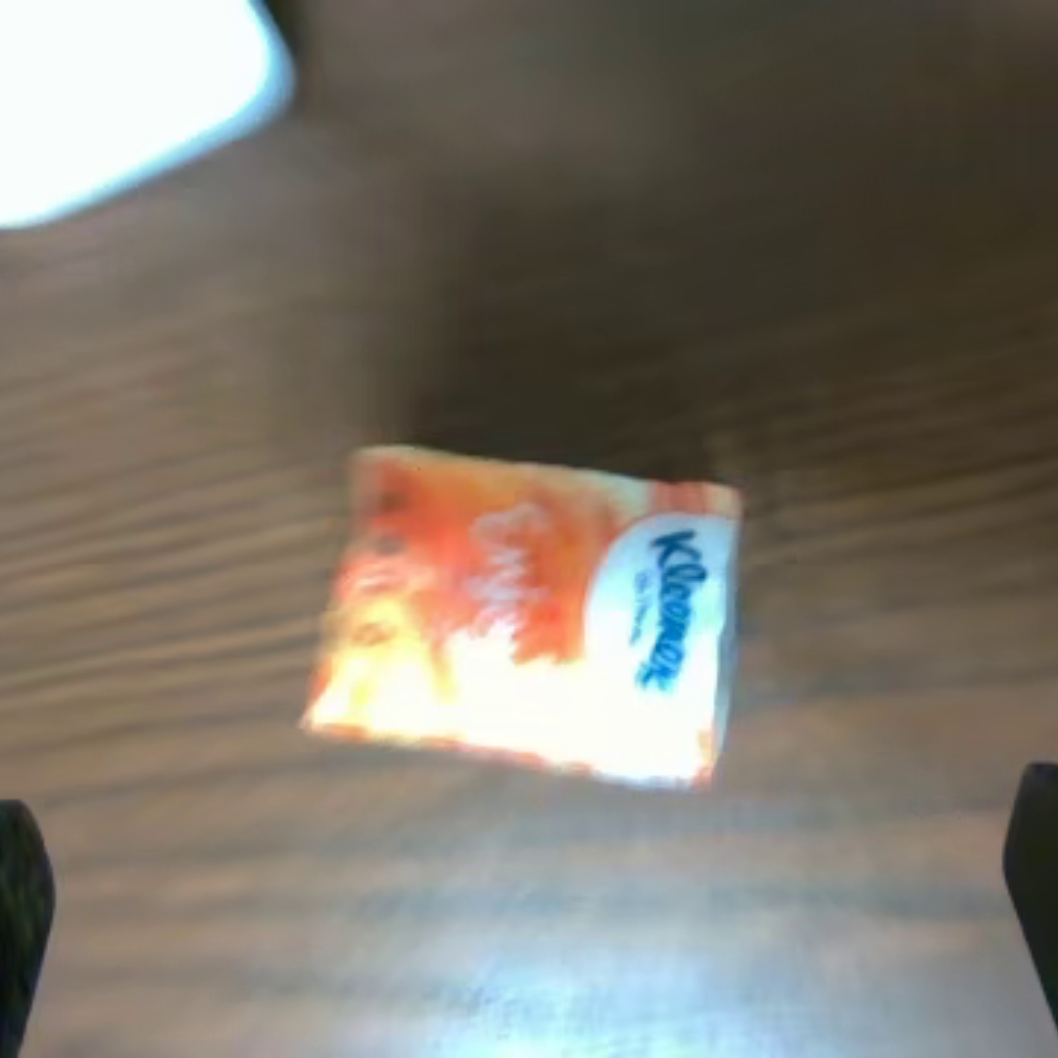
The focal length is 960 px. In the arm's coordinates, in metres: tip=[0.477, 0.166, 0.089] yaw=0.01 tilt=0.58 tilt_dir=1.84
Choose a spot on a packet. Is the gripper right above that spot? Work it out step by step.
Packet: pixel (530, 612)
Spot straight below the gripper: (587, 765)
Offset right in the image ≈ -0.007 m
Offset up in the image ≈ 0.028 m
Image right, in the arm's axes = (cos(yaw), sin(yaw)) = (cos(0.01), sin(0.01)) = (1.000, 0.010)
Image up, in the arm's axes = (-sin(yaw), cos(yaw)) = (-0.010, 1.000)
Move = offset right * image right + offset up * image up = -0.007 * (1.000, 0.010) + 0.028 * (-0.010, 1.000) = (-0.007, 0.028) m
New position = tip + move = (0.477, 0.166) + (-0.007, 0.028) = (0.470, 0.194) m
Length of the move = sqrt((-0.007)^2 + 0.028^2) = 0.029 m
Lined up (within 0.02 m)? 0.029 >= 0.02, so no
